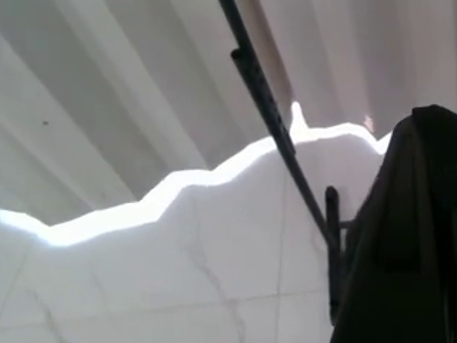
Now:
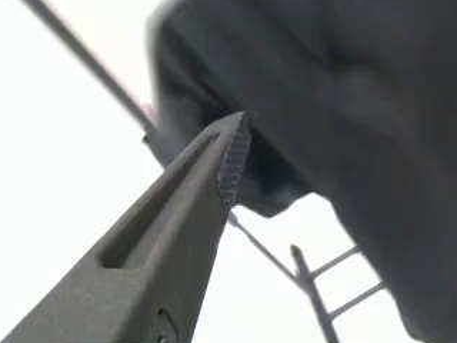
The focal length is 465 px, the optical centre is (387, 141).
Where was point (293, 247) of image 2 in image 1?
[327, 189]
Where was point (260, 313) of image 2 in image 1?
[280, 242]
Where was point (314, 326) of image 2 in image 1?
[325, 275]
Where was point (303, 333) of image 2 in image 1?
[312, 277]
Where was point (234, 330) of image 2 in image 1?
[251, 248]
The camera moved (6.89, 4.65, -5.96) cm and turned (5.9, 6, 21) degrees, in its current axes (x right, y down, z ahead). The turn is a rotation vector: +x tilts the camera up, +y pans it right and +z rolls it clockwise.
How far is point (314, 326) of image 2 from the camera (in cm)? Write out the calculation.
Match in image 1: (325, 275)
Lens distortion: small
Corrected for the turn = (325, 275) rotated by (-5.9, -6, -21) degrees = (337, 353)
Parallax in y = 353 - 326 = 27 px
Pixels from centre = 353 - 141 = 212 px
Depth = (focal length * move down - pixels from centre * move ahead) / parallax = (465 * 4.65 - 212 * (-5.96)) / 27 = (2162.25 - (-1263.52)) / 27 = 3425.77 / 27 = 126.9 cm
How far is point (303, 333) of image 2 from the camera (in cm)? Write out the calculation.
Match in image 1: (312, 277)
Lens distortion: small
Corrected for the turn = (312, 277) rotated by (-5.9, -6, -21) degrees = (325, 361)
Parallax in y = 361 - 333 = 28 px
Pixels from centre = 361 - 141 = 220 px
Depth = (focal length * move down - pixels from centre * move ahead) / parallax = (465 * 4.65 - 220 * (-5.96)) / 28 = (2162.25 - (-1311.2)) / 28 = 3473.45 / 28 = 124.1 cm
